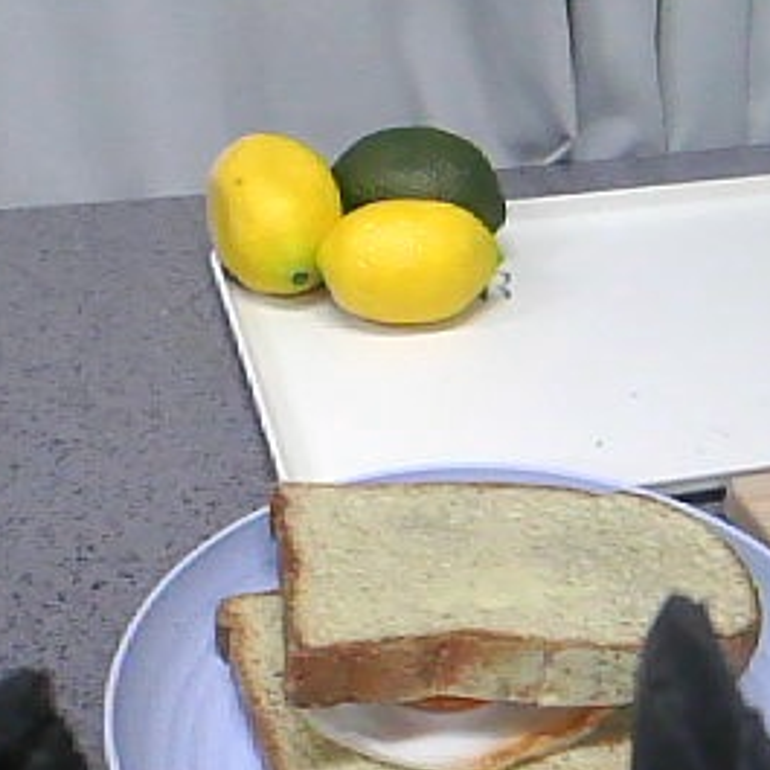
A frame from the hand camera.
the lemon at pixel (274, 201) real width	63 mm.
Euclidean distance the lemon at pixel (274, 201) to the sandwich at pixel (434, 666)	324 mm.
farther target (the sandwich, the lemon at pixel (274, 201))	The lemon.
